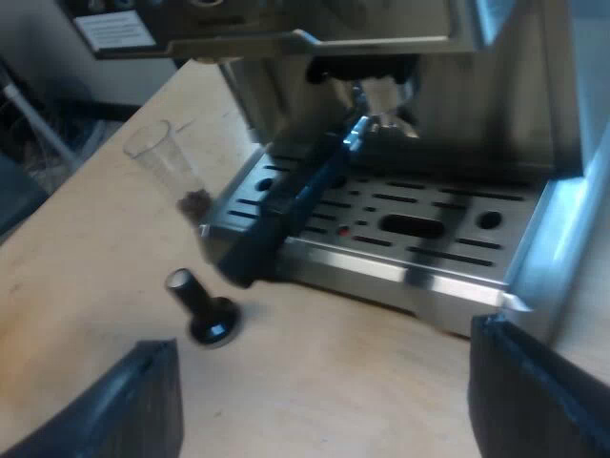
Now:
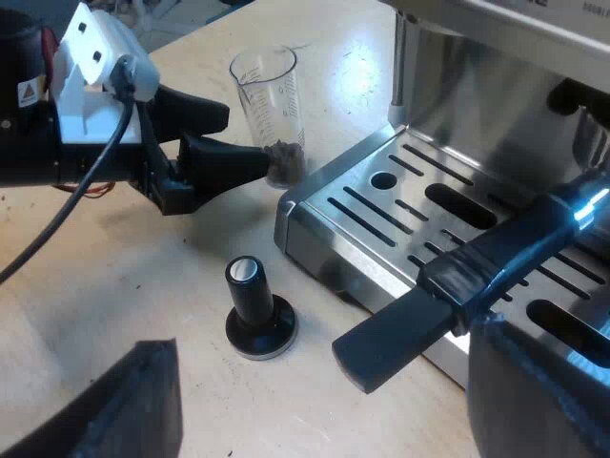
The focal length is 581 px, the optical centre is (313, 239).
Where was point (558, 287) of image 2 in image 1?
[396, 203]
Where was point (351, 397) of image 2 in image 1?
[293, 344]
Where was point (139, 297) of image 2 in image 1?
[119, 344]
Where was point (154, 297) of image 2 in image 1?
[130, 339]
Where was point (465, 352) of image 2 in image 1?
[345, 268]
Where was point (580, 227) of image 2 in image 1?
[351, 147]
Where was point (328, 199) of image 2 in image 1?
[228, 212]
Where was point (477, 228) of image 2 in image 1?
[336, 188]
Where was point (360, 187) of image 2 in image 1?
[248, 195]
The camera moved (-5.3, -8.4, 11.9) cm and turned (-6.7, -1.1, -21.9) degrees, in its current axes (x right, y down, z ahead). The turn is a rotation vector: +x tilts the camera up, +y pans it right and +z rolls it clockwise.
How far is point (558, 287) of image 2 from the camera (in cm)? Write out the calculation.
Same point in image 1: (396, 203)
Lens distortion: small
Corrected for the turn = (396, 203) rotated by (6.7, 1.1, 21.9) degrees = (429, 172)
Parallax in x = 429 - 558 = -129 px
Pixels from centre = 429 - 313 = 116 px
Depth = (focal length · move right - pixels from centre · move ahead) / parallax = (581 · (-5.3) - 116 · 11.9) / (-129) = (-3079.3 - 1380.4) / (-129) = -4459.7 / (-129) = 34.6 cm
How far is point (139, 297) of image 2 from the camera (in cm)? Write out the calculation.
Same point in image 1: (119, 344)
Lens distortion: small
Corrected for the turn = (119, 344) rotated by (6.7, 1.1, 21.9) degrees = (120, 200)
Parallax in y = 200 - 297 = -97 px
Pixels from centre = 200 - 239 = -39 px
Depth = (focal length · move down - pixels from centre · move ahead) / parallax = (581 · (-8.4) - (-39) · 11.9) / (-97) = (-4880.4 - (-464.1)) / (-97) = -4416.3 / (-97) = 45.5 cm
